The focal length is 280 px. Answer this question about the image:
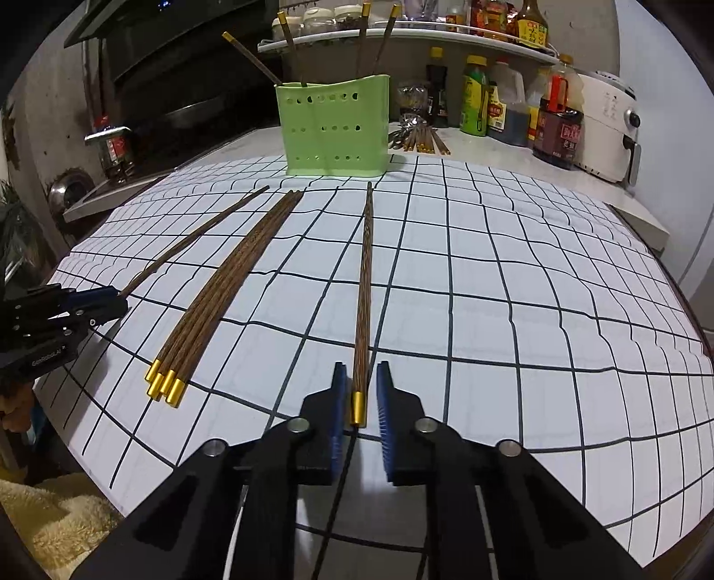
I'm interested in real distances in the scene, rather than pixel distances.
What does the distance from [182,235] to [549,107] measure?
0.735 metres

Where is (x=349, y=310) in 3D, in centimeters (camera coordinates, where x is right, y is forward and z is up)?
(-0.7, 16.6, -0.4)

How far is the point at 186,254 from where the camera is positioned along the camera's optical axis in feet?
0.733

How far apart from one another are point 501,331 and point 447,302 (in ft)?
0.128

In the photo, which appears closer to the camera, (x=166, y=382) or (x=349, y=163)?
(x=166, y=382)

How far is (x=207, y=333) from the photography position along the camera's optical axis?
0.154m

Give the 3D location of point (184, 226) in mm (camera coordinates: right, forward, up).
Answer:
(-209, 268, 92)

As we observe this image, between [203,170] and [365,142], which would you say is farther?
[203,170]

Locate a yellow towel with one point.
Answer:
(58, 522)

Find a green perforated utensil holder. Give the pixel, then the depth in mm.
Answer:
(335,125), 287 mm

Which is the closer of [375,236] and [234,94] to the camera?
[375,236]

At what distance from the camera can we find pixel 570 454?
92 millimetres

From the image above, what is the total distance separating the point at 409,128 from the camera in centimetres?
55.0

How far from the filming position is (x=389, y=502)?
0.091 metres

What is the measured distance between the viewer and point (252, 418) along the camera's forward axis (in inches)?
4.66

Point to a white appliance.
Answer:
(612, 125)

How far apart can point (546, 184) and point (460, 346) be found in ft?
1.300

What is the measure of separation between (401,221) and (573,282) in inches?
6.41

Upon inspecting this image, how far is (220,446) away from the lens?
60 millimetres

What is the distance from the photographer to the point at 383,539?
0.079 m
